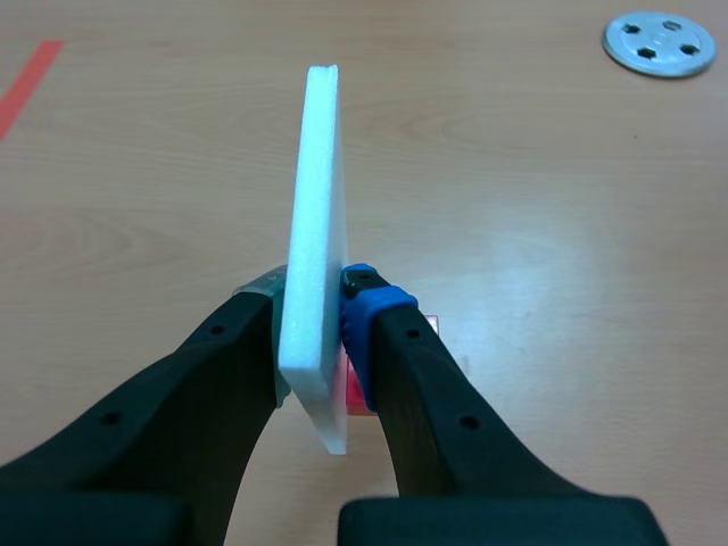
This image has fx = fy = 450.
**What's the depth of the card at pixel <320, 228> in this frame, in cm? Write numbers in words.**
Nine centimetres

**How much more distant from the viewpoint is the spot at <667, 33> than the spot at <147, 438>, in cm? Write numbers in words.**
Twenty-nine centimetres

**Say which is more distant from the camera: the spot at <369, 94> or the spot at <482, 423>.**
The spot at <369, 94>

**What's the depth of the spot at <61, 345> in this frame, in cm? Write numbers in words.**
Twenty-three centimetres

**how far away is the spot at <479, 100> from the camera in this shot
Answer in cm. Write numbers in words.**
Thirty-three centimetres

